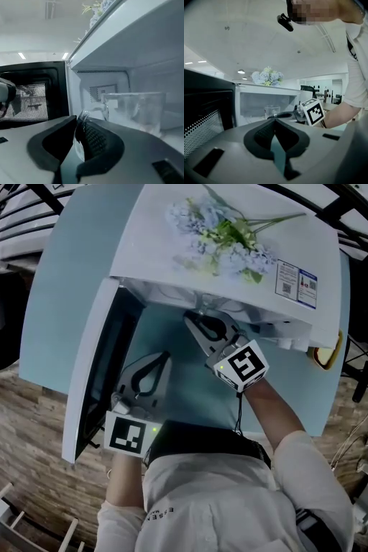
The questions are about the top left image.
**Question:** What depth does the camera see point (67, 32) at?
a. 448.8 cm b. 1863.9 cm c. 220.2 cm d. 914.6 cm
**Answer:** c

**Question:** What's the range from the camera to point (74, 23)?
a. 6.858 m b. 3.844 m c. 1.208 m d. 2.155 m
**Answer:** d

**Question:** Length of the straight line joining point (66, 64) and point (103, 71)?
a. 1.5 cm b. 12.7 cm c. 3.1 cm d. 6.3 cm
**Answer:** b

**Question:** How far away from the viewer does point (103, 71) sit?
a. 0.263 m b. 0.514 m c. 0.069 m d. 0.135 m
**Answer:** a

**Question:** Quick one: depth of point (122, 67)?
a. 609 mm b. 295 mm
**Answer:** b

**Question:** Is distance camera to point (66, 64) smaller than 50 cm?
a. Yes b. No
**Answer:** a

